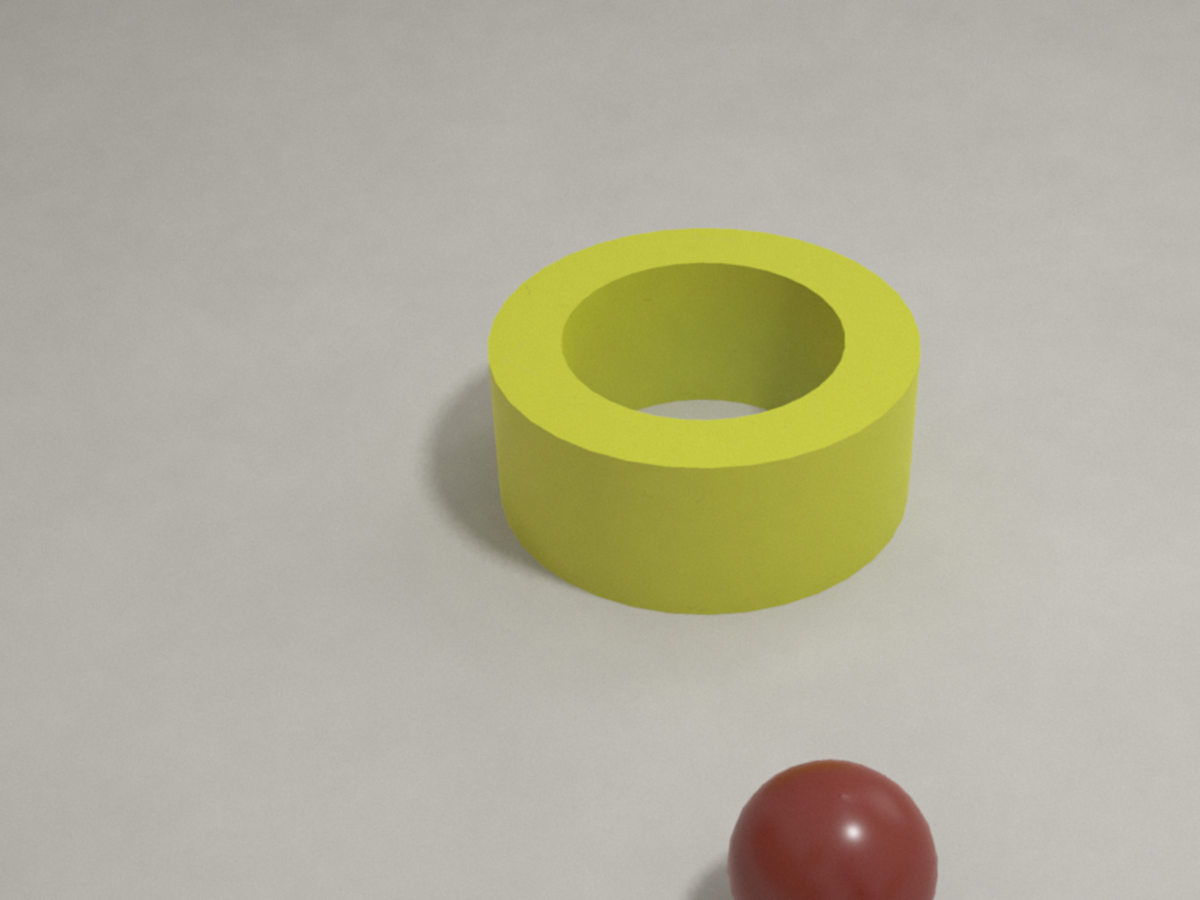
the spot at pixel <789, 279> z-depth (inches) ... 19.4
the spot at pixel <42, 186>-the spot at pixel <961, 403> closer to camera ... spot at pixel <961, 403>
Euclidean the spot at pixel <712, 853>–the spot at pixel <961, 403> (inches) ... 7.4
the spot at pixel <619, 557> range from camera (inches) ... 17.7
